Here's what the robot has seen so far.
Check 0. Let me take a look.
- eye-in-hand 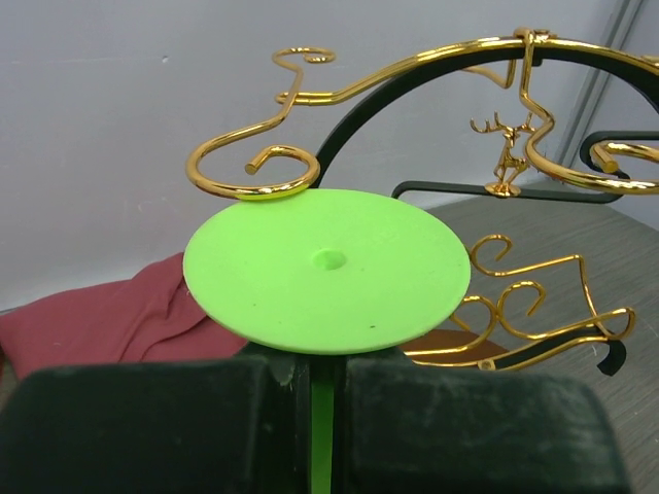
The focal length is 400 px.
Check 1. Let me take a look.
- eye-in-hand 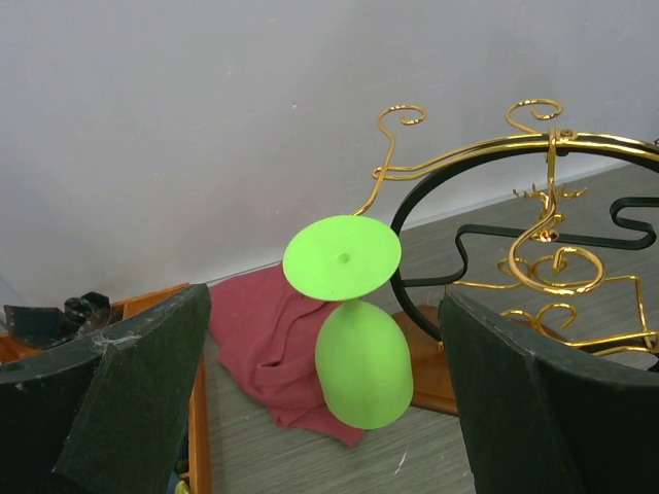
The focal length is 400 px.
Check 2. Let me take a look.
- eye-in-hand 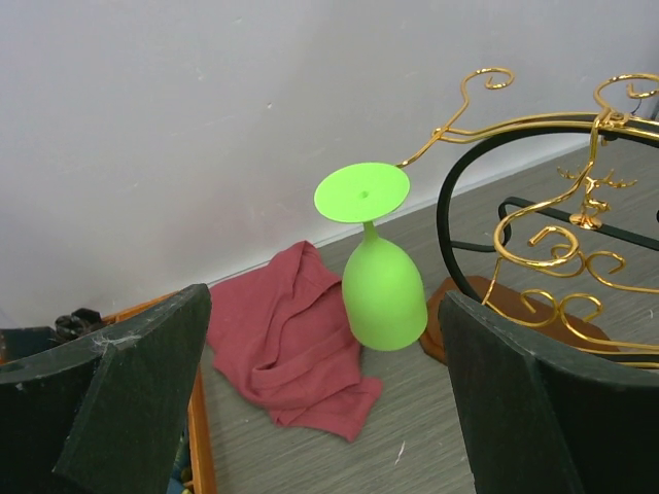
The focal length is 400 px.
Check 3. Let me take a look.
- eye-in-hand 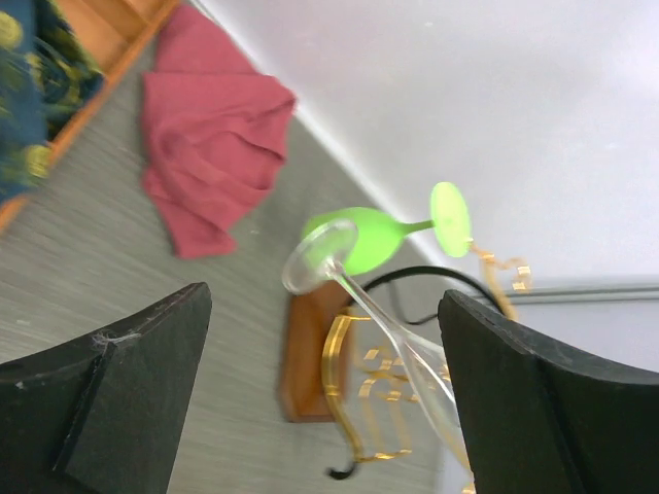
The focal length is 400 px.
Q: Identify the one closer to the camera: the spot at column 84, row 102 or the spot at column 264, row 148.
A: the spot at column 84, row 102
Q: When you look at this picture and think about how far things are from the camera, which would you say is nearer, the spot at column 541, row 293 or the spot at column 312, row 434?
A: the spot at column 312, row 434
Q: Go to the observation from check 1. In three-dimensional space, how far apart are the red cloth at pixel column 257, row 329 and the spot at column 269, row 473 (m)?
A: 0.165 m
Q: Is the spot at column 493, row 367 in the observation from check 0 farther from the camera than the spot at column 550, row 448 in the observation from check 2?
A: yes
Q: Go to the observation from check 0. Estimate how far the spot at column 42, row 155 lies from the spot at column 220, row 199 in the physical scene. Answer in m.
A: 0.182 m
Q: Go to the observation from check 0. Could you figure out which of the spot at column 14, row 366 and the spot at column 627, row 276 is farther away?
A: the spot at column 627, row 276
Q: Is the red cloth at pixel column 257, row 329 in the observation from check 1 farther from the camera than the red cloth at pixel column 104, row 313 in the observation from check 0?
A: yes
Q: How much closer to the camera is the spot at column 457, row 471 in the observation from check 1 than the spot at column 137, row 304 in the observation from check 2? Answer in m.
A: 0.231 m
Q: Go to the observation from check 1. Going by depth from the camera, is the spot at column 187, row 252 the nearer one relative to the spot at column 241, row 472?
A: no
